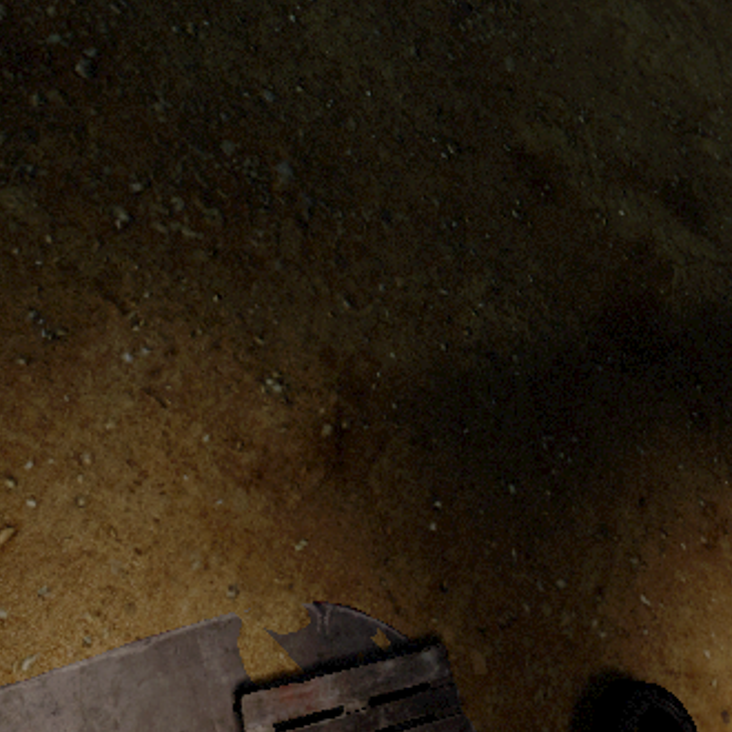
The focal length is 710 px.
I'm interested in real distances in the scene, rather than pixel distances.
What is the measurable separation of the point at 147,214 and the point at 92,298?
626 mm

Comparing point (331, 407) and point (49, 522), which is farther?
point (331, 407)

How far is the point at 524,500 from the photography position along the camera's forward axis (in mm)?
4848

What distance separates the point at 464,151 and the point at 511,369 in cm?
176

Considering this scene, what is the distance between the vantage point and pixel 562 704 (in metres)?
4.56

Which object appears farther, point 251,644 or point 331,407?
point 331,407

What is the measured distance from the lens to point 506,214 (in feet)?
18.4

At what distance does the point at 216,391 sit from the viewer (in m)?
3.90

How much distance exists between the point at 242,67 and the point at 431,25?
80.5 inches

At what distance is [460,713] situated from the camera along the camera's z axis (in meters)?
4.04

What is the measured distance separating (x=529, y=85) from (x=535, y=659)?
4.57 m

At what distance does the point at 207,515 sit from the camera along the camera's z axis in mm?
3692

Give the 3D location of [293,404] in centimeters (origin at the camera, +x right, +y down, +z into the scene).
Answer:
(-44, 21, 414)

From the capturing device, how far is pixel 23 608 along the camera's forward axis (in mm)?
3128

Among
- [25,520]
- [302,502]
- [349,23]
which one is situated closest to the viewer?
[25,520]

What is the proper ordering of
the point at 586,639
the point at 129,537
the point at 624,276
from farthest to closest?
the point at 624,276
the point at 586,639
the point at 129,537

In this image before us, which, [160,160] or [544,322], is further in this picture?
[544,322]

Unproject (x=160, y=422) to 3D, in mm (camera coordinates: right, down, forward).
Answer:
(-1094, 288, 3681)

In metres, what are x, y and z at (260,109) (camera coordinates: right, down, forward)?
(-0.72, -1.73, 4.55)

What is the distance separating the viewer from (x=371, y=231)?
15.7 feet

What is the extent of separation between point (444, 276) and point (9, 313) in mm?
2887

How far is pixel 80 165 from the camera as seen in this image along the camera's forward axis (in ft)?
12.4

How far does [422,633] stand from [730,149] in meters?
6.27
